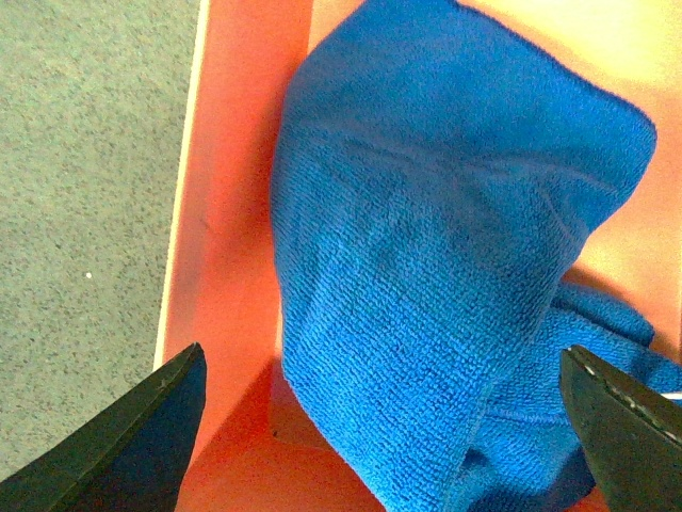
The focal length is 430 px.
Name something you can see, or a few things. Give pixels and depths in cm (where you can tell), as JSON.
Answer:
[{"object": "salmon-pink bin", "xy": [229, 213]}, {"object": "blue towel", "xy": [448, 257], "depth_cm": 15.7}]

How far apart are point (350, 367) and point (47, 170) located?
1.042 ft

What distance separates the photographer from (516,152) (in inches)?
8.89

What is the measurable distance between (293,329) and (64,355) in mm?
234

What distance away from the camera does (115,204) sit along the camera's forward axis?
316 millimetres

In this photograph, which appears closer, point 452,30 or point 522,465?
point 522,465

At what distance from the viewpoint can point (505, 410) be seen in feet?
0.594

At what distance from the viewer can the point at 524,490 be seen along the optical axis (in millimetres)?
181

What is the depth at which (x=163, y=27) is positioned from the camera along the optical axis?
1.055 ft

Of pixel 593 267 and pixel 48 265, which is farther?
pixel 48 265

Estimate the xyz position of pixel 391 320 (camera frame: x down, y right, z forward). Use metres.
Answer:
(0.021, 0.018, 0.154)

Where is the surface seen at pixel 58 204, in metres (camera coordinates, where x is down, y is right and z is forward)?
(-0.045, -0.222, 0.330)

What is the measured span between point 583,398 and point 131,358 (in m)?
0.291

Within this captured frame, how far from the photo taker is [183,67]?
31.3cm

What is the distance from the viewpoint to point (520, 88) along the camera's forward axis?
0.768ft

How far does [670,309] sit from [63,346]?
39.3 cm

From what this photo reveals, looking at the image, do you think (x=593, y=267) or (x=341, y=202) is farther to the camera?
(x=593, y=267)

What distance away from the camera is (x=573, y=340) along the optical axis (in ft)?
0.658
